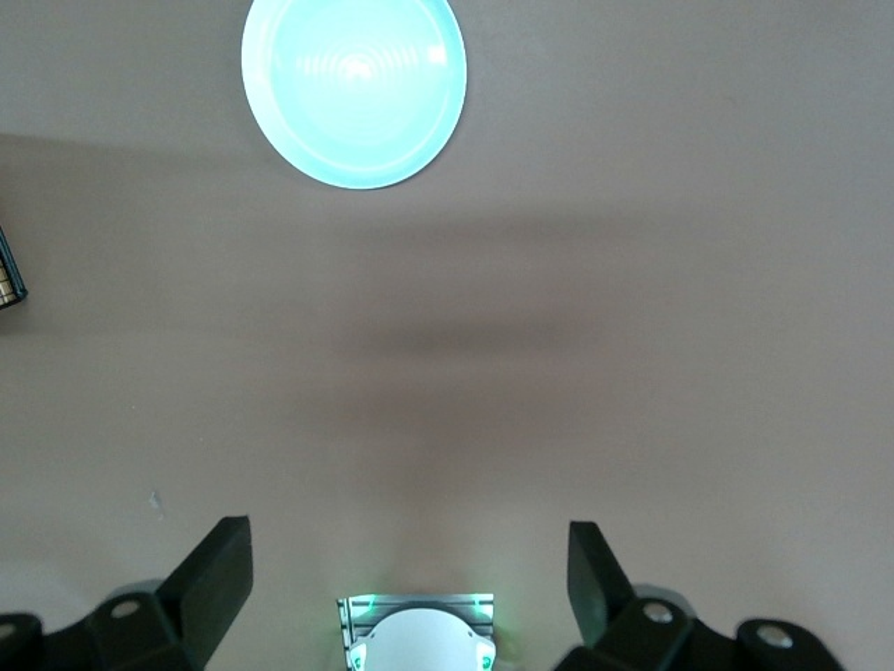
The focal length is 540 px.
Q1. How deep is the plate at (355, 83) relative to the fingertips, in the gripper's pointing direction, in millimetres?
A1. 328 millimetres

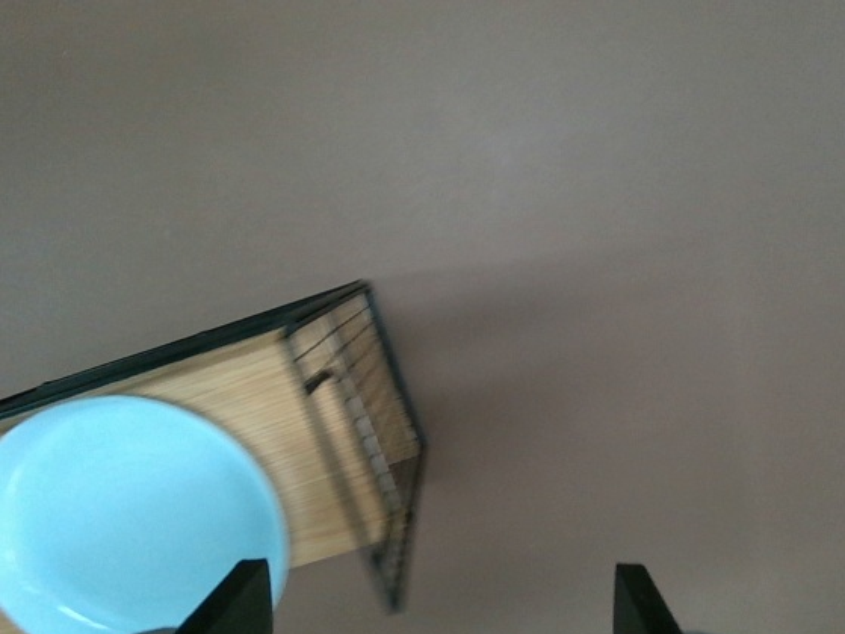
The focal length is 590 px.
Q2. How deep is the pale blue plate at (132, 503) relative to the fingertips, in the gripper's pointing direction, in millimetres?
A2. 197 millimetres

